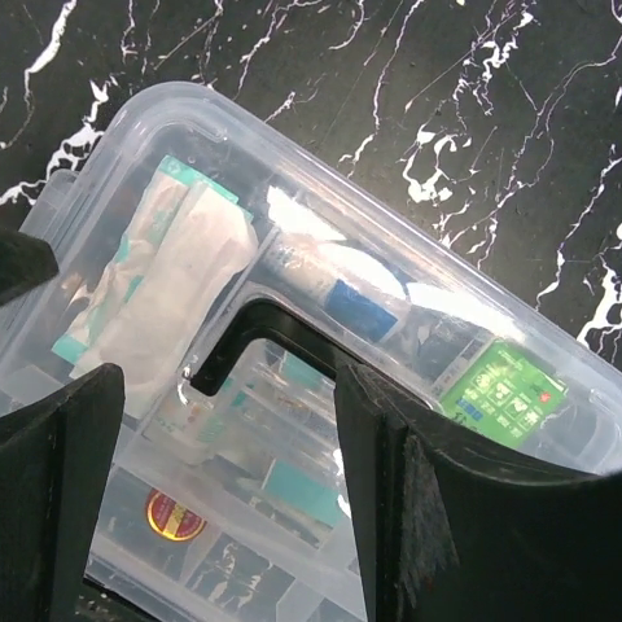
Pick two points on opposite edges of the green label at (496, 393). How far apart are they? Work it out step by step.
Actual span ≈ 3.3 cm
Endpoints: (467, 370), (538, 426)
Span in the image = √((538 - 467)² + (426 - 370)²) = 90 px
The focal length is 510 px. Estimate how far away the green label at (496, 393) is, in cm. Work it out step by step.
Depth = focal length × actual span / span in the image = 510 × 3.3 / 90 = 18.7 cm
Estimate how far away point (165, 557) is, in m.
0.199
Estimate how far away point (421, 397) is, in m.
0.175
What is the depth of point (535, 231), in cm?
29.0
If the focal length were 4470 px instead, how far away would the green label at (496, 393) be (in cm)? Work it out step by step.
Depth = focal length × actual span / span in the image = 4470 × 3.3 / 90 = 163.9 cm
